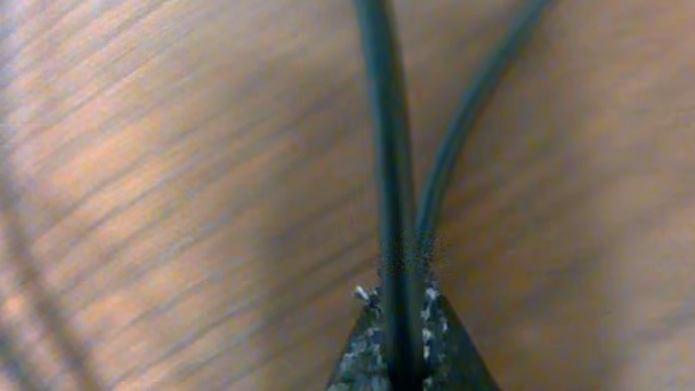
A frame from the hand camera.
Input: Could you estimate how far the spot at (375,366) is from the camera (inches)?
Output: 2.9 in
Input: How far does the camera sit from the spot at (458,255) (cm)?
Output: 10.6 cm
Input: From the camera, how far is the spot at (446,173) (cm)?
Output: 10.7 cm
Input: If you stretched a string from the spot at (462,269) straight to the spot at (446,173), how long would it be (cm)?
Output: 2.0 cm
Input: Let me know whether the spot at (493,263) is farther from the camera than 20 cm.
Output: nope
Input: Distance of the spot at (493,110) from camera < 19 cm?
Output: yep
